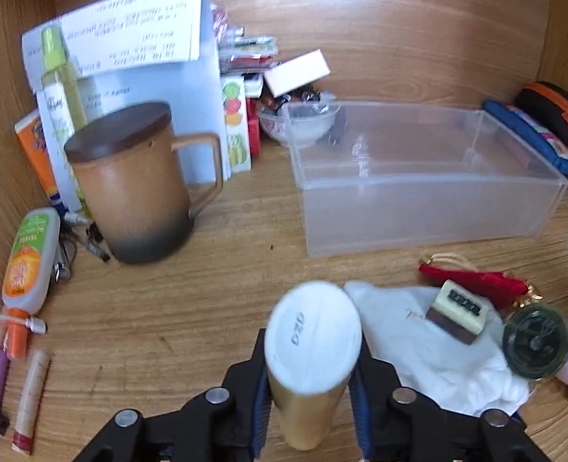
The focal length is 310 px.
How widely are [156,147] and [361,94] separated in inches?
13.15

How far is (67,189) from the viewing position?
0.950ft

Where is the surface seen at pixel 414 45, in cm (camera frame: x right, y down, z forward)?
(18.4, -28.3, 36.9)

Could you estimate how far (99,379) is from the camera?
0.17m

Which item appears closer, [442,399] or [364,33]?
[442,399]

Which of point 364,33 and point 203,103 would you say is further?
point 364,33

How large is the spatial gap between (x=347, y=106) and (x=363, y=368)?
289 mm

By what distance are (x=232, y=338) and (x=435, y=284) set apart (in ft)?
0.51

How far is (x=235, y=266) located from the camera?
240mm

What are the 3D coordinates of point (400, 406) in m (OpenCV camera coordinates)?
(0.029, 0.045, 0.065)

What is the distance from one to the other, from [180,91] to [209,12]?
87mm

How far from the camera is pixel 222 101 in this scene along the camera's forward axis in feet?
0.95

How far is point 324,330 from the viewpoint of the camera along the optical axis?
0.08m

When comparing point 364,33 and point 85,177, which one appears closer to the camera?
point 85,177

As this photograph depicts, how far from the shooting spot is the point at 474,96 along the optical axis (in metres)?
0.42

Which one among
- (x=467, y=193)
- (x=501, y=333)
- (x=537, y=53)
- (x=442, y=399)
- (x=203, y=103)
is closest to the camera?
(x=442, y=399)

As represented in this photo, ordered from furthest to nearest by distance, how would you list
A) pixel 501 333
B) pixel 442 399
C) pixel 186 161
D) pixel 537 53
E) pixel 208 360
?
pixel 537 53 → pixel 186 161 → pixel 208 360 → pixel 501 333 → pixel 442 399

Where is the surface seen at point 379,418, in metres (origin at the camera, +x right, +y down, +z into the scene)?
(0.024, 0.048, 0.066)

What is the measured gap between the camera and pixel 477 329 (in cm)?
13.9

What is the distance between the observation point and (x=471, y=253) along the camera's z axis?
0.777 ft

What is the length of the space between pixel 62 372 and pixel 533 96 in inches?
27.10

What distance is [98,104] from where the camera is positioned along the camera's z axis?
0.861 feet

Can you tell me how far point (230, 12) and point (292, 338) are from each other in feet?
1.33
